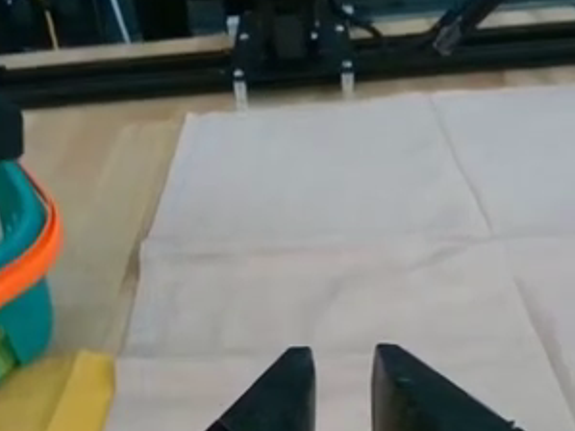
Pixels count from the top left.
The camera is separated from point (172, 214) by 46.4 centimetres.
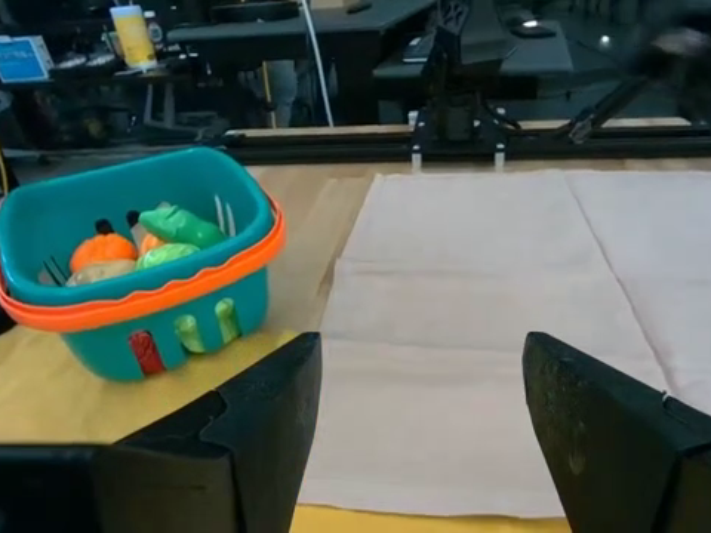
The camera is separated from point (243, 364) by 33.2 centimetres.
